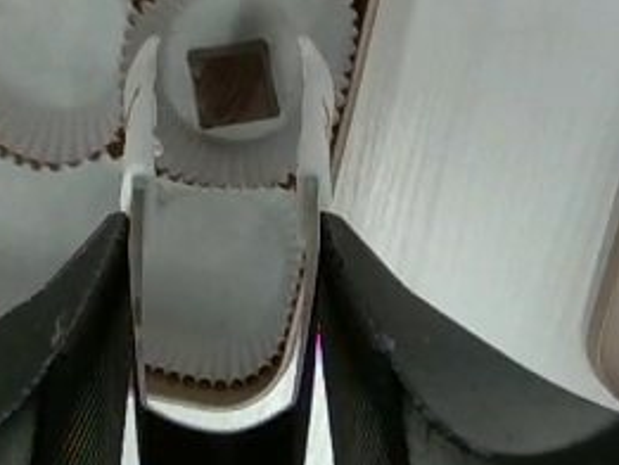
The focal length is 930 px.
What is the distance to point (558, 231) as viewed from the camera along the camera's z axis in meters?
0.325

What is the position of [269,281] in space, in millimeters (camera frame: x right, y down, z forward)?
(-13, 14, 293)

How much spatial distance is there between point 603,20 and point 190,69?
5.45 inches

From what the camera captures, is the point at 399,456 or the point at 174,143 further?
the point at 174,143

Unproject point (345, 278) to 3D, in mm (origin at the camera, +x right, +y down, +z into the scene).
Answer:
(4, 5, 117)

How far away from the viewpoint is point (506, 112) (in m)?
0.314

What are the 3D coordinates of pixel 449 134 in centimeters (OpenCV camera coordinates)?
(4.7, -3.4, 31.5)

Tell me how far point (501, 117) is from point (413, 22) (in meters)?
0.044

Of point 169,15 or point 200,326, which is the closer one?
point 169,15

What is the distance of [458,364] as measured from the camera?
9.2 cm

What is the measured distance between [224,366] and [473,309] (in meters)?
0.092

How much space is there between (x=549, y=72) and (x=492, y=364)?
23.7cm

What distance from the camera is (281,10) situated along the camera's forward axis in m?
0.280

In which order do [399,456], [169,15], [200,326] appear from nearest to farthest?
[399,456], [169,15], [200,326]

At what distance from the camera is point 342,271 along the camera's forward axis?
4.72 inches

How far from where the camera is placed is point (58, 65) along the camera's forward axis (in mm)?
293

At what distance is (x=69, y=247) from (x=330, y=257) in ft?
0.594

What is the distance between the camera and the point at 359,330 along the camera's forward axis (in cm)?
10.1

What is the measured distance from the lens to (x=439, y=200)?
320mm

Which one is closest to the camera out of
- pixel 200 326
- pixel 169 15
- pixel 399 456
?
pixel 399 456

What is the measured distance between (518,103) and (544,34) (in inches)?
0.96

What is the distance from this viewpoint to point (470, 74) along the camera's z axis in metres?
0.311

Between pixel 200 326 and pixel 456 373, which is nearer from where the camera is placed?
pixel 456 373
